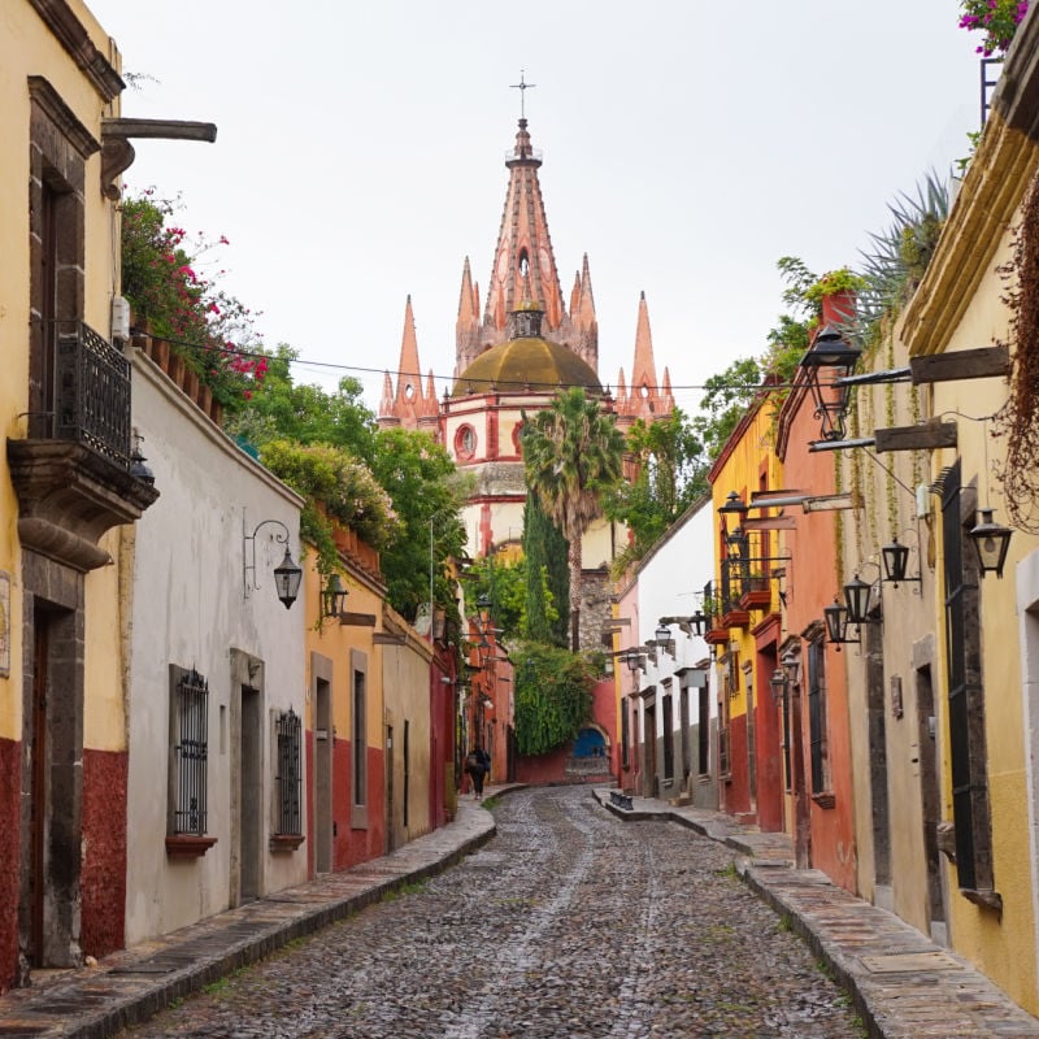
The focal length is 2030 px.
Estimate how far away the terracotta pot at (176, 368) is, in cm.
1546.9
